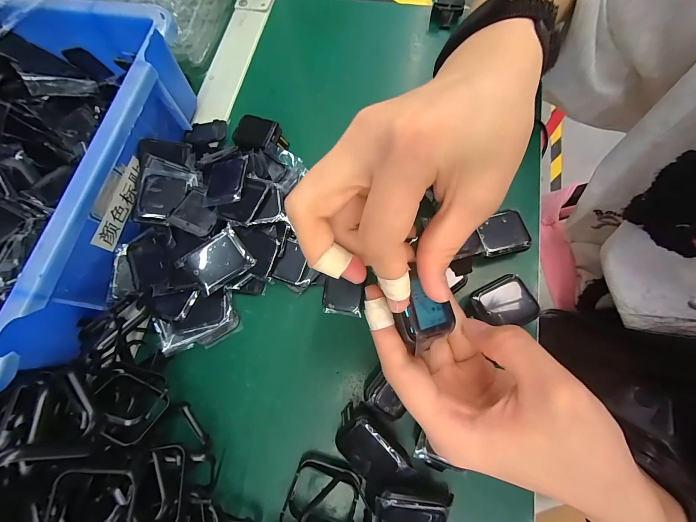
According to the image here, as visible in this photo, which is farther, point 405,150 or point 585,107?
point 585,107

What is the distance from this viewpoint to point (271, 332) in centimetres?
23.4

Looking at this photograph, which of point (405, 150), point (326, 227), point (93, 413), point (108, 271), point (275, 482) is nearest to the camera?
point (405, 150)

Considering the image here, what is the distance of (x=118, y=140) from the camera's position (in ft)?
0.674

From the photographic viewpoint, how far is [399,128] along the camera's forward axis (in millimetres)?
105

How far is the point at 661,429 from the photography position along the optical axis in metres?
0.172

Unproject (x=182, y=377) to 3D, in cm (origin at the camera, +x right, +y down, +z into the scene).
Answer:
(-12.5, 8.8, 22.6)

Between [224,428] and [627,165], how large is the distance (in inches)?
14.48

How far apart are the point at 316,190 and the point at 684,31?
0.258 meters

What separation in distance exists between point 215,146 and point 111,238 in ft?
0.389

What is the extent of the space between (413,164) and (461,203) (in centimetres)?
3.7

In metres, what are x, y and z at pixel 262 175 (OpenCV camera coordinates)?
(-0.071, -0.071, 0.248)

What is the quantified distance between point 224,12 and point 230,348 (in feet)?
1.262

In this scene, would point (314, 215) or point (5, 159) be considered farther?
point (5, 159)

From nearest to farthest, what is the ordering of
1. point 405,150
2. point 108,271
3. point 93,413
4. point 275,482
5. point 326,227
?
1. point 405,150
2. point 326,227
3. point 93,413
4. point 275,482
5. point 108,271

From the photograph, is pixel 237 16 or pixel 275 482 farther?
pixel 237 16

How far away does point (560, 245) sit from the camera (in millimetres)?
349

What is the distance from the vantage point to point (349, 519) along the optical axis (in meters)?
0.197

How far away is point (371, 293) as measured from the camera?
0.153 m

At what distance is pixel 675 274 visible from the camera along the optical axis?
0.196 metres

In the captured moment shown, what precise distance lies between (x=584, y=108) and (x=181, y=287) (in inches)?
14.95

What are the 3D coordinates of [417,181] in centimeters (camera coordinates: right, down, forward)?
(2.5, -2.9, 10.7)

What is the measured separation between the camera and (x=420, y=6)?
0.341 metres
